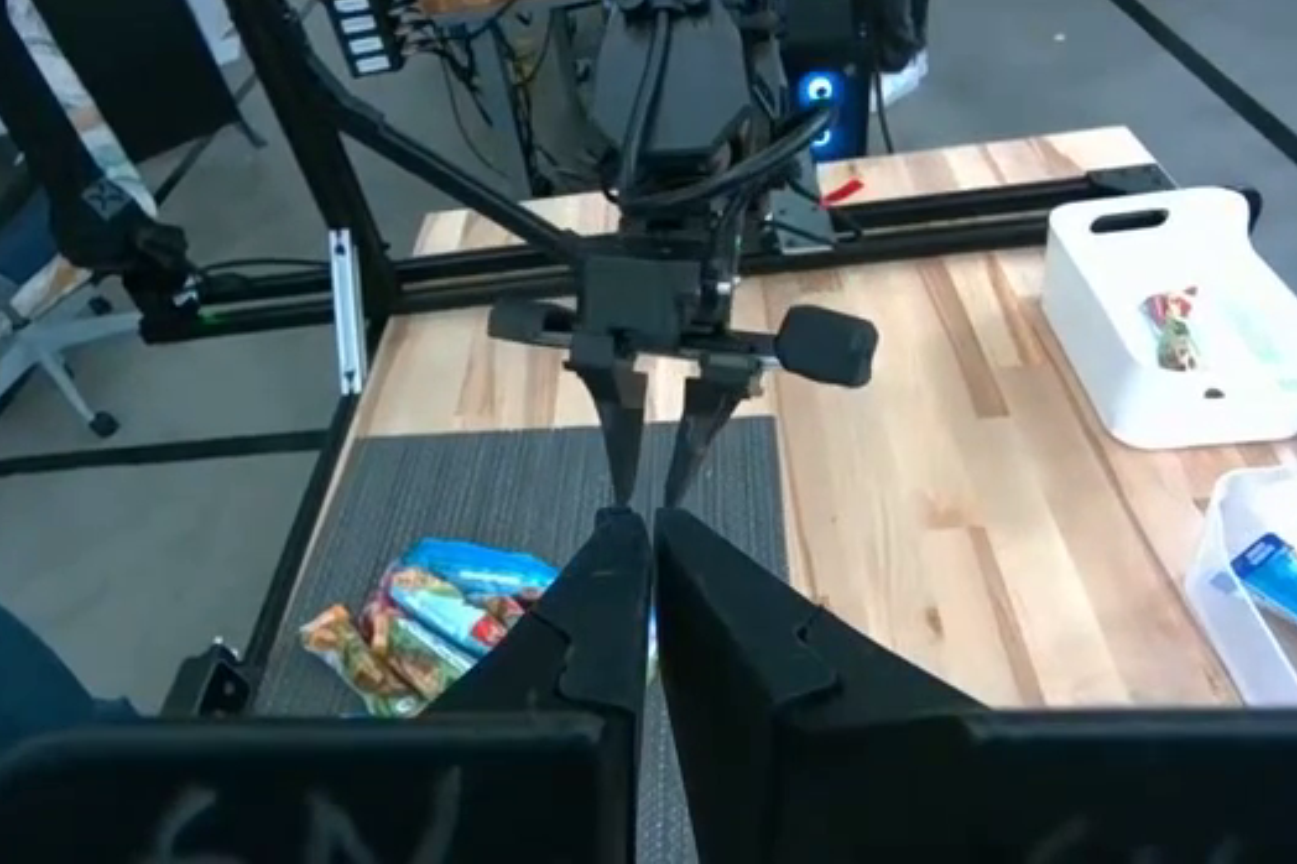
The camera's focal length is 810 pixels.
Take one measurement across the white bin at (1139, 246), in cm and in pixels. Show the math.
Actual size ≈ 22.3 cm
Edges: (1065, 205), (1293, 433)
Size in the image = √((1293 − 1065)² + (433 − 205)²) = 322 px
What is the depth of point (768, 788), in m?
0.064
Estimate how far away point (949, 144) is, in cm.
238.2
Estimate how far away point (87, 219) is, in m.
0.749
